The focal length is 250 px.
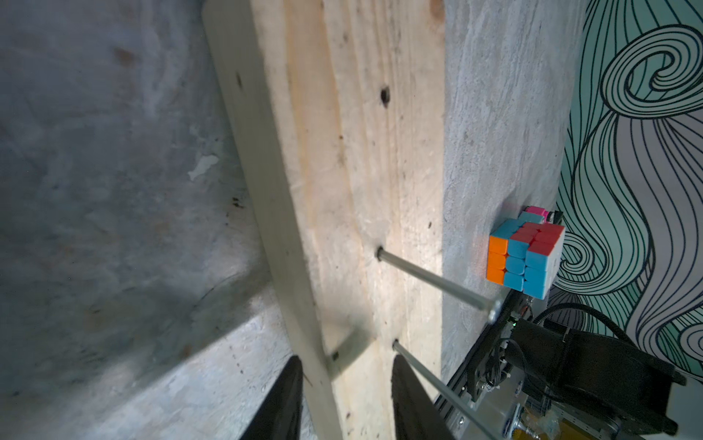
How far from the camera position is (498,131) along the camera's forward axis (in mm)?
232

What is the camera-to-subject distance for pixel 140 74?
2.79 inches

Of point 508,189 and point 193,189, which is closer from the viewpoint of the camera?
point 193,189

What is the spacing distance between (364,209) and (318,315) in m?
0.036

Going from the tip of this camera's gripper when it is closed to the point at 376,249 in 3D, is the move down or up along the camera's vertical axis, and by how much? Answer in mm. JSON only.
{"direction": "up", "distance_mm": 42}

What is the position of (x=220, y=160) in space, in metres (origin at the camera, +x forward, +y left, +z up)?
(0.088, 0.045, 0.022)

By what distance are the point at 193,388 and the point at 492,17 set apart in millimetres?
281

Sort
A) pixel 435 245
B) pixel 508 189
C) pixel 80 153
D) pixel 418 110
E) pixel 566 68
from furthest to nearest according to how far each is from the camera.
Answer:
1. pixel 566 68
2. pixel 508 189
3. pixel 435 245
4. pixel 418 110
5. pixel 80 153

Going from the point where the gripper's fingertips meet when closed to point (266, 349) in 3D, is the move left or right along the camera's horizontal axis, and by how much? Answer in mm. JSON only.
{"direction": "left", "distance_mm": 38}

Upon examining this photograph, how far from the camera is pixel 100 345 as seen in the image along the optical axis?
7.7 cm

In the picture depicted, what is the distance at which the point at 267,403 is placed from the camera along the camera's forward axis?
0.071 meters

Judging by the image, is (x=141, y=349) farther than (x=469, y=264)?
No

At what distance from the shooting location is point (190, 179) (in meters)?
0.084

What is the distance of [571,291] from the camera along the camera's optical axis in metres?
0.563

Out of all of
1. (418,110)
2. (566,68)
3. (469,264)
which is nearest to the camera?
(418,110)

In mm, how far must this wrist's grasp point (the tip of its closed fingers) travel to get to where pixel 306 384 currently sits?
40

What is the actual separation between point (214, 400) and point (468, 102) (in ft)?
0.757

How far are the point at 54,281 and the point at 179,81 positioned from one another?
0.209 feet

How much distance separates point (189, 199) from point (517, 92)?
0.296m

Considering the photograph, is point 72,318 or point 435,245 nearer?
point 72,318

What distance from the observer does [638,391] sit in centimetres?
24.8

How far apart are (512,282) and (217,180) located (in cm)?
29.5

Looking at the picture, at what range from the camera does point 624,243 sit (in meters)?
0.465

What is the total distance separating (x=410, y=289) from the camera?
0.364ft

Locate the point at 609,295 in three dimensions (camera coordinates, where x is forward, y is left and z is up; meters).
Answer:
(0.514, -0.550, -0.138)

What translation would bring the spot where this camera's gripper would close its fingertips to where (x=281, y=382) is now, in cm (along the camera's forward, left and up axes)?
(-1.6, 2.1, 0.3)

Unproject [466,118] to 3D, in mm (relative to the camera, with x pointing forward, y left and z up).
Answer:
(189, -93, 76)
